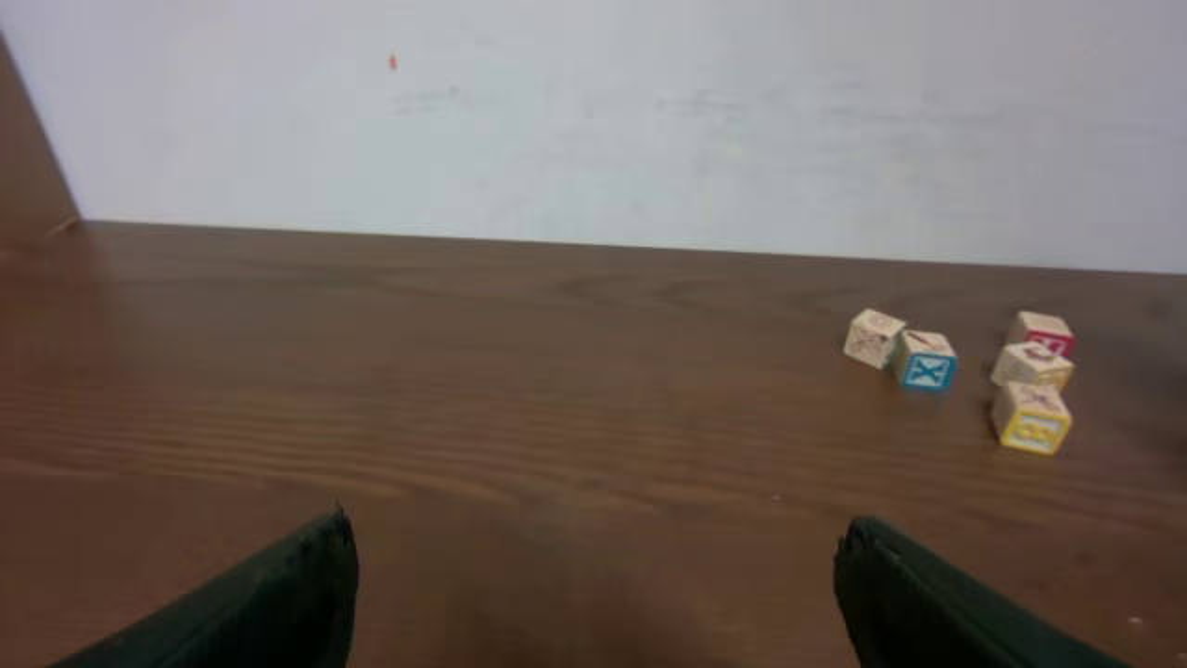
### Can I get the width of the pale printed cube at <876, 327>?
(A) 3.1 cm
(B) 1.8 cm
A

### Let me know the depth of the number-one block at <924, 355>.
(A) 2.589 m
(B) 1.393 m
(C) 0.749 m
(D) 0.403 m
D

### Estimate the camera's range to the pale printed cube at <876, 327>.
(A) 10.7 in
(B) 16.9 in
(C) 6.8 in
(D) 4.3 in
B

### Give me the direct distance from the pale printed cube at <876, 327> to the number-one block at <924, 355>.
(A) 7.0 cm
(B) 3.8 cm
B

